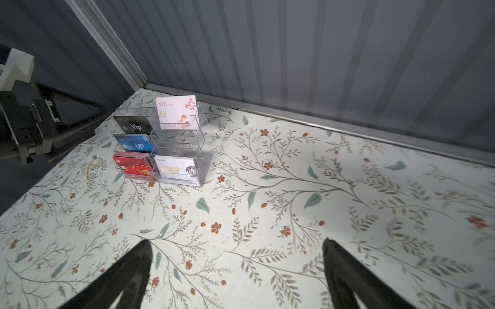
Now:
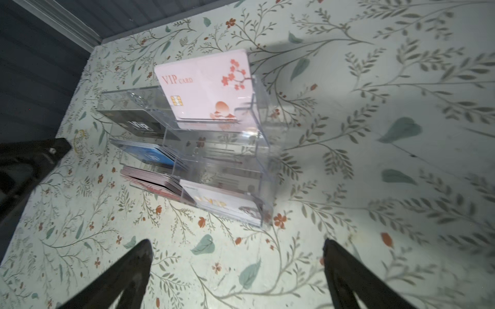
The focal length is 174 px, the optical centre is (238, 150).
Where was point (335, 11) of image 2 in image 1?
[345, 165]
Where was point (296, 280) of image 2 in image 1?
out of view
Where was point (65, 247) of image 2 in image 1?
[35, 282]
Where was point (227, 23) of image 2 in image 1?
[261, 130]
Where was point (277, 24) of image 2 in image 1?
[301, 152]
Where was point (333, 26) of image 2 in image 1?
[342, 176]
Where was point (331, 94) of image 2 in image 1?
[334, 234]
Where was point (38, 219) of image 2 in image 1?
[15, 233]
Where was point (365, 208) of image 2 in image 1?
out of view
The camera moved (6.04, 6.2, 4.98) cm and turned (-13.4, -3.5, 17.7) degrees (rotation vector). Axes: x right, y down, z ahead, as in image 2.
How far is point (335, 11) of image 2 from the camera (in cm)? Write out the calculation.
Same point in image 1: (345, 165)
Lens distortion: small, but non-square pixels can throw off triangulation
Depth: about 21.1 cm
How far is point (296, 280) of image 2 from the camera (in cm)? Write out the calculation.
Same point in image 1: out of view, so can't triangulate
Depth: about 15.7 cm
